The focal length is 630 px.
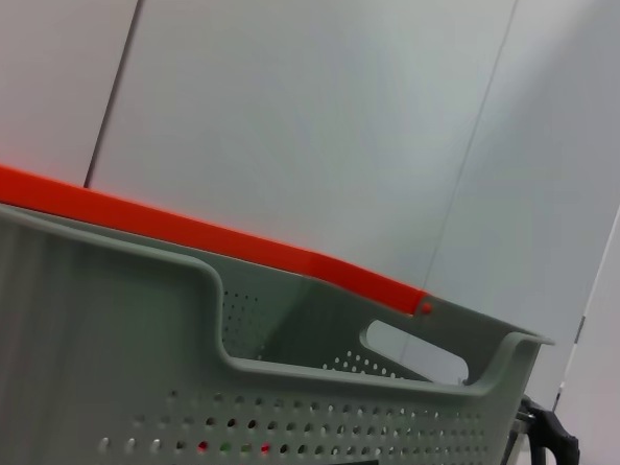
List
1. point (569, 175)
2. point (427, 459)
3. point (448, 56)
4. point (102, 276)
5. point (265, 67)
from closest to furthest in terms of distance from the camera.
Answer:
1. point (102, 276)
2. point (427, 459)
3. point (265, 67)
4. point (448, 56)
5. point (569, 175)

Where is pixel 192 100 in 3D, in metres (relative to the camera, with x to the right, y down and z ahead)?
(-0.093, -0.105, 0.506)

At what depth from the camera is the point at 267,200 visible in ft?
1.869

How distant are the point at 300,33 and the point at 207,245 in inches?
7.98

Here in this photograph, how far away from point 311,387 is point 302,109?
34.3 centimetres

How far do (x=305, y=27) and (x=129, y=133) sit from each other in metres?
0.188

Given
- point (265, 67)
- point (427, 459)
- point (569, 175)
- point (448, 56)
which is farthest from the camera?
point (569, 175)

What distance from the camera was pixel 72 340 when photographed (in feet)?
0.735

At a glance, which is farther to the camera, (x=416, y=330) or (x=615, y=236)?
(x=615, y=236)

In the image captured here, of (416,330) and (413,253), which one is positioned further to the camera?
(413,253)

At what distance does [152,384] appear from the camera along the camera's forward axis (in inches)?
9.56

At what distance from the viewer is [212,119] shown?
1.705ft

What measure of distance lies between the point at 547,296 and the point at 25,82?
73.3cm

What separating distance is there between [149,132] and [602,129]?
686 mm

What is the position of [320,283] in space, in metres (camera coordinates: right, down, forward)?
(0.010, 0.047, 0.585)

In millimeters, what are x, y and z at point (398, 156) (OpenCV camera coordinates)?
(92, -80, 666)

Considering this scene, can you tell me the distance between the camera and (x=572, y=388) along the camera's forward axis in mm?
960

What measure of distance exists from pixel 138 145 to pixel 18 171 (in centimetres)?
8.9

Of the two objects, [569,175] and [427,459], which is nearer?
[427,459]

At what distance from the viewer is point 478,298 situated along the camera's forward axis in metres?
0.803

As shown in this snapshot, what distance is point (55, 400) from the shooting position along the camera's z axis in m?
0.226

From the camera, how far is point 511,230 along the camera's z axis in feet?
2.697

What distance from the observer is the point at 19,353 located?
0.724ft
